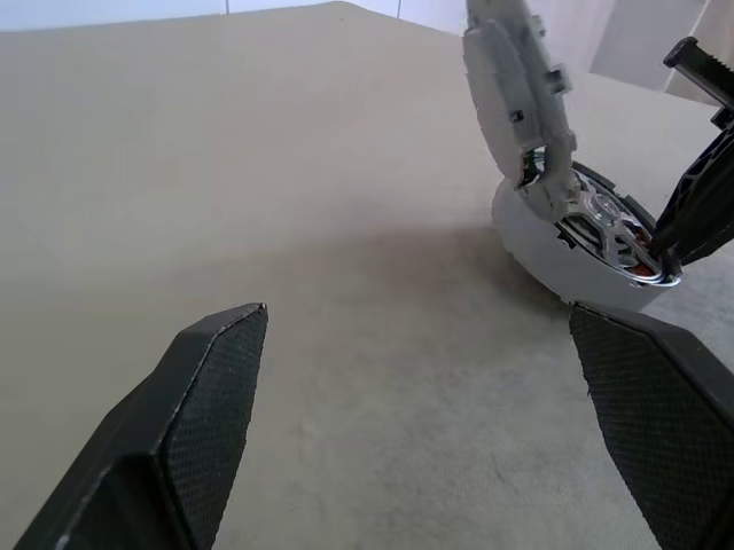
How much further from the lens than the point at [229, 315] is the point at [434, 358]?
10.6 cm.
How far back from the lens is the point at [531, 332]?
21.1 cm.
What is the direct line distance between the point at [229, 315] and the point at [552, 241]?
15.9 cm.
